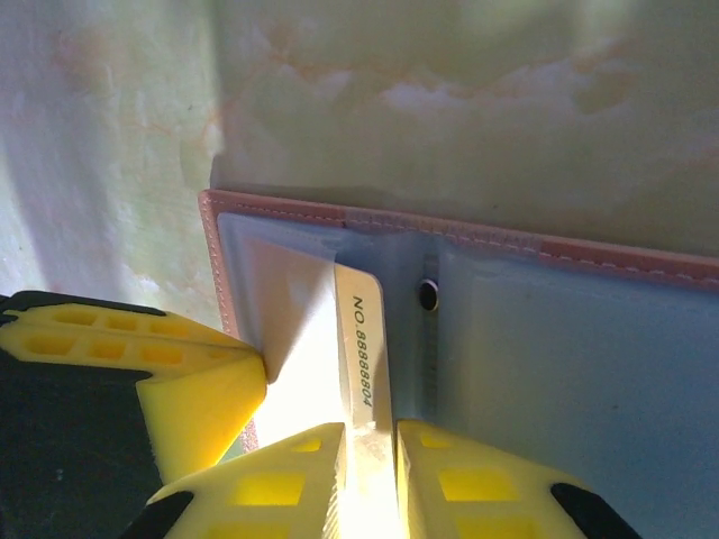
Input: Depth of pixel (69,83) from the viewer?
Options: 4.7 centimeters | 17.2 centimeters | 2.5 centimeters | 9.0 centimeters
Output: 17.2 centimeters
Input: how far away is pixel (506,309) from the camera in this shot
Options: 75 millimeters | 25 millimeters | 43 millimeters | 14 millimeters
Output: 75 millimeters
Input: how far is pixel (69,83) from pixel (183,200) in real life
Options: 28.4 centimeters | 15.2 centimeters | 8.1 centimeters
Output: 8.1 centimeters
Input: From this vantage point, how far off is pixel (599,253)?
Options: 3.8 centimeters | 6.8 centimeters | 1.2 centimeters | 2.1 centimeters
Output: 6.8 centimeters
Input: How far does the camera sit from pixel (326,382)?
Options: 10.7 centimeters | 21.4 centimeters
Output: 10.7 centimeters
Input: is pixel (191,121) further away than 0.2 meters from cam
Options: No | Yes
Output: No
